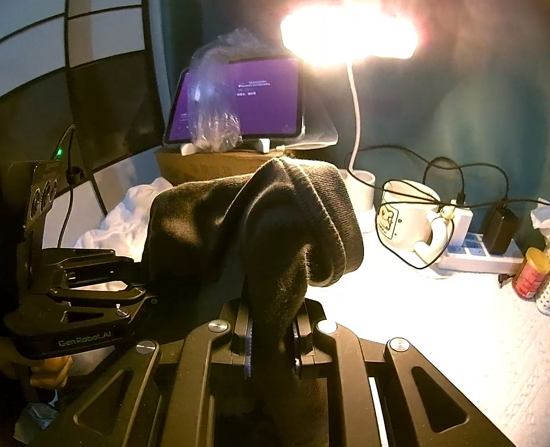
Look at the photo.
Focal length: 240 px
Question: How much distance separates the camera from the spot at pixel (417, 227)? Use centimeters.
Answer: Roughly 30.6 cm

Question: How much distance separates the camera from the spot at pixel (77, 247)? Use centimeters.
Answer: Roughly 29.5 cm

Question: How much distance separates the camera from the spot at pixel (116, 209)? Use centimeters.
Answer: Roughly 36.0 cm

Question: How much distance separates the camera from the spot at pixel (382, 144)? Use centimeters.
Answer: Roughly 36.5 cm

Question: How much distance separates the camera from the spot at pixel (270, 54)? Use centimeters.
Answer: Roughly 35.9 cm

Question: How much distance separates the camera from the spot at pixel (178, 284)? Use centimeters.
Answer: Roughly 15.2 cm

